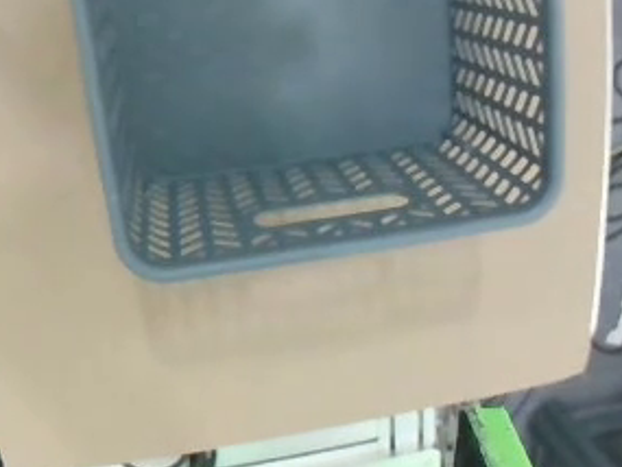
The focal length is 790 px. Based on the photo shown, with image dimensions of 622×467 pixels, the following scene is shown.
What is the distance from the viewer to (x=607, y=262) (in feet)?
5.527

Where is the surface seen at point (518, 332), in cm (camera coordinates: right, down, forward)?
(15.4, 7.2, 57.4)

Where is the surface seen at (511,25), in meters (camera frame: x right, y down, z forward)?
(0.106, -0.109, 0.401)

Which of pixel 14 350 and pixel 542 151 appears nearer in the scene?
pixel 542 151

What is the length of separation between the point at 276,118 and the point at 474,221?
14.8cm

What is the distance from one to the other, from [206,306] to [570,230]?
262mm

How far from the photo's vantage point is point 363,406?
56.6 centimetres

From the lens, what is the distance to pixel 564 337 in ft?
1.920

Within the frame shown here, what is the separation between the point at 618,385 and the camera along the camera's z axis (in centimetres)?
181.2

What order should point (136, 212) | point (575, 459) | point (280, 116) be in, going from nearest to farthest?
point (136, 212), point (280, 116), point (575, 459)

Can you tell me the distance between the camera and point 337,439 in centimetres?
75.0

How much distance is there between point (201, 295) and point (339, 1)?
204 millimetres

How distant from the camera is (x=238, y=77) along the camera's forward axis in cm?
46.1

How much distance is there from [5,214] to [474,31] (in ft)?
0.982

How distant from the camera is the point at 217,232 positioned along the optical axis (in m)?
0.402

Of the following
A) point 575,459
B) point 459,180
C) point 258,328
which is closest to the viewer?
point 459,180

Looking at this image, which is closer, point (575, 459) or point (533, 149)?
point (533, 149)

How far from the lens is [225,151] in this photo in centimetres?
47.4

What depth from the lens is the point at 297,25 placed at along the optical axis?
1.503 feet

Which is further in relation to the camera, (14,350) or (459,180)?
(14,350)

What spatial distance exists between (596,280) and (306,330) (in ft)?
0.735

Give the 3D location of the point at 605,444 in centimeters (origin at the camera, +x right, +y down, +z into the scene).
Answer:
(71.2, 49.4, 177.8)

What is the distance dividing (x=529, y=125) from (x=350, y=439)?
1.440ft
